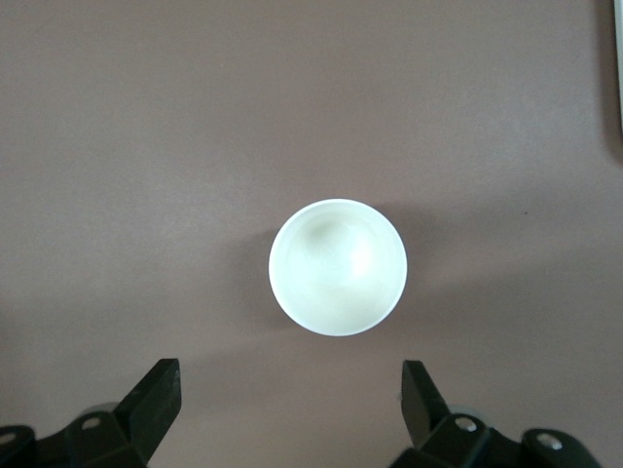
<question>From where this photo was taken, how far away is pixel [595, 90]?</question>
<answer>Estimated at 28 centimetres.</answer>
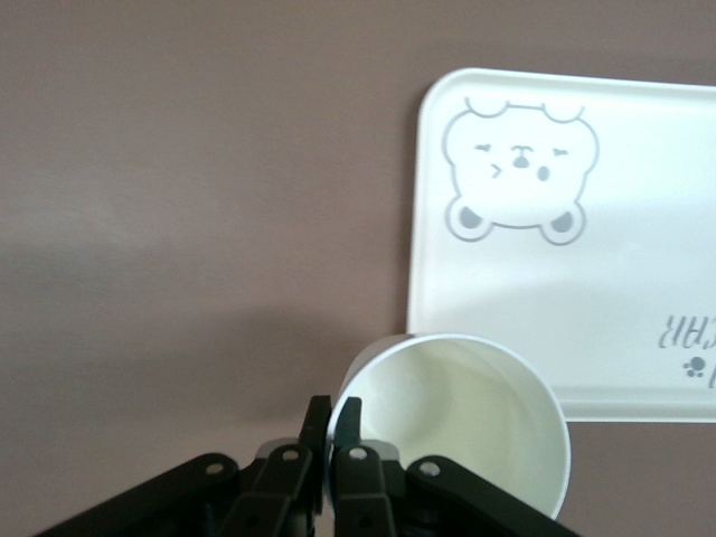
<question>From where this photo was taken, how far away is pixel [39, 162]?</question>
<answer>Estimated at 26 centimetres.</answer>
